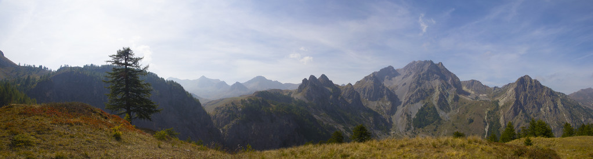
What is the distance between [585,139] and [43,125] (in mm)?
45699

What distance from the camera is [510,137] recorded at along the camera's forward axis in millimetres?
64500

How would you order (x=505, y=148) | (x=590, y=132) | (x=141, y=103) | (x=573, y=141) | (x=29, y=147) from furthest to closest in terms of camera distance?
(x=590, y=132) > (x=141, y=103) > (x=573, y=141) > (x=505, y=148) > (x=29, y=147)

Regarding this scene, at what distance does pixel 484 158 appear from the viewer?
11.3 meters

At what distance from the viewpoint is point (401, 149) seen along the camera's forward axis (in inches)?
556

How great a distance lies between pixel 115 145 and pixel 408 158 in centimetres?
1904

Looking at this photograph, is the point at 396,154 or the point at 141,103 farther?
the point at 141,103

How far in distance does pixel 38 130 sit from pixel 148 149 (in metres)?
6.42

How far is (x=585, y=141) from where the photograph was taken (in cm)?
1867

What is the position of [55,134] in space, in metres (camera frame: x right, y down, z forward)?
(-15.55, 3.56, 13.60)

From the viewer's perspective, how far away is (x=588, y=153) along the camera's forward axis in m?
15.5

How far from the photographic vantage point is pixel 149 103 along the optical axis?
29.2 meters

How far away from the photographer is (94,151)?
12.3 metres

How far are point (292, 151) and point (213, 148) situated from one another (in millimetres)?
7860

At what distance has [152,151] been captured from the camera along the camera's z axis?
14.5 meters

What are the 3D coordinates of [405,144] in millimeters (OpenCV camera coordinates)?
(8054, 4828, 15523)

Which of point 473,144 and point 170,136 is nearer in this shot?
point 473,144

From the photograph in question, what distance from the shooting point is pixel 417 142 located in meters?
15.6

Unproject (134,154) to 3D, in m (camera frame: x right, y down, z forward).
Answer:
(-10.21, 4.71, 13.27)

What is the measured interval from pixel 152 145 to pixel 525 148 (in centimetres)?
2542

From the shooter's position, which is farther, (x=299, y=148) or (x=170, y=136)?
(x=170, y=136)

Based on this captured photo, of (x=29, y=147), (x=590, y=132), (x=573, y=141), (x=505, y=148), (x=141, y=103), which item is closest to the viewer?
(x=29, y=147)

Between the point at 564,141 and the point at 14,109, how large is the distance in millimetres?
47741
